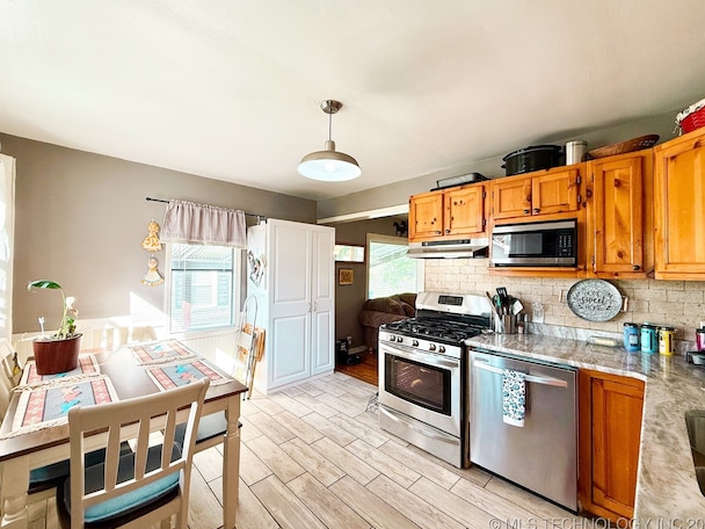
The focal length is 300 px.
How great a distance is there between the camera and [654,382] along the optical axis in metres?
1.49

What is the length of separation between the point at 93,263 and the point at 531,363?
3853mm

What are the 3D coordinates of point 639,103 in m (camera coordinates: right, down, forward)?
(1.81, -1.01, 1.86)

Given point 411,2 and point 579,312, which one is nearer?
point 411,2

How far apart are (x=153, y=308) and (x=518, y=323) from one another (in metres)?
3.63

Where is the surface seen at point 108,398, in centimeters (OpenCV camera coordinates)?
(-123, 67, 152)

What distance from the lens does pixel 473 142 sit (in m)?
2.49

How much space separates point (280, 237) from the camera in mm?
3644

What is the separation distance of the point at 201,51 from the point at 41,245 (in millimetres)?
2486

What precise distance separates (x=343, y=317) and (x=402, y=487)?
329cm

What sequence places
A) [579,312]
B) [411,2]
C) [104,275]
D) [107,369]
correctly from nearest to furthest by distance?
[411,2] → [107,369] → [579,312] → [104,275]

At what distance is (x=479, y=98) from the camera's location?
6.04ft

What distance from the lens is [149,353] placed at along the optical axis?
2289 mm

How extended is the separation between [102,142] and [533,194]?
12.0 ft

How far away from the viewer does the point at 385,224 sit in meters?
6.14

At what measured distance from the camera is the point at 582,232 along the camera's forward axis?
6.98 ft

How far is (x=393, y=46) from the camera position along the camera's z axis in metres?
1.43

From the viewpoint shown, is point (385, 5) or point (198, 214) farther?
point (198, 214)

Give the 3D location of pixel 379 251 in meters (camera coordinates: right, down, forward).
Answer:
(0.55, -0.27, 6.00)

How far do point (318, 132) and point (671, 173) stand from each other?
2281 millimetres

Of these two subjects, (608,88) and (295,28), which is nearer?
(295,28)

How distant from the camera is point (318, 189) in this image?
4.12 meters

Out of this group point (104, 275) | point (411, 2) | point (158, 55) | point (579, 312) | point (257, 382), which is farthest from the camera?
point (257, 382)
